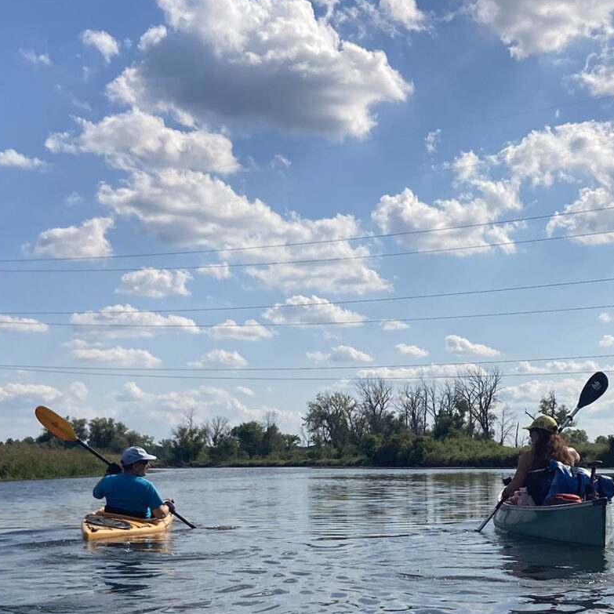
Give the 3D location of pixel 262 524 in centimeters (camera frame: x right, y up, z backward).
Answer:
(-97, -475, -1918)

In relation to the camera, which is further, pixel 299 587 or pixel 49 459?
pixel 49 459

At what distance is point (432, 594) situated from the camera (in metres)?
9.36

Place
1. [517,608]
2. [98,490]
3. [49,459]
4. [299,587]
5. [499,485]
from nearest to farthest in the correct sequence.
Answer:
[517,608], [299,587], [98,490], [499,485], [49,459]

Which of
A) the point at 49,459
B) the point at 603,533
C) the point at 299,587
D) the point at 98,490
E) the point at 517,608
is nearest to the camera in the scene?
the point at 517,608

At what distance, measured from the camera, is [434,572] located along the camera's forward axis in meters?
11.2

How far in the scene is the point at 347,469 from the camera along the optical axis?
77565 mm

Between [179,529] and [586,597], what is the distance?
33.5 ft

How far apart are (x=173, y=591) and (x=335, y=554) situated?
4.16 meters

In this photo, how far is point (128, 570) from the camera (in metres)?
11.4

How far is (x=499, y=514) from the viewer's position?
1612 centimetres

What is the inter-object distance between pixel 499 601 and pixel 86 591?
4430mm

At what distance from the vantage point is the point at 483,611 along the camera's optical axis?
8.34 metres

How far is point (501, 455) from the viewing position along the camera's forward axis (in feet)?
224

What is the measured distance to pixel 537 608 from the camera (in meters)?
8.45

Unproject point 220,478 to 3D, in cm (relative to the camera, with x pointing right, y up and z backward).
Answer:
(-510, -1019, -5221)

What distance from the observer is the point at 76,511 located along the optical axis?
76.3ft

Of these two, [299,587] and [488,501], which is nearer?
[299,587]

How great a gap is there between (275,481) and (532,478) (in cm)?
3270

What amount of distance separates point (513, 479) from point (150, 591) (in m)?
7.81

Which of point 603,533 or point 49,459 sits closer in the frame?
point 603,533

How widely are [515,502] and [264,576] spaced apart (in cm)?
570

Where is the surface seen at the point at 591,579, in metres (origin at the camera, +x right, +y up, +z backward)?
(3.36, -3.21, -10.30)
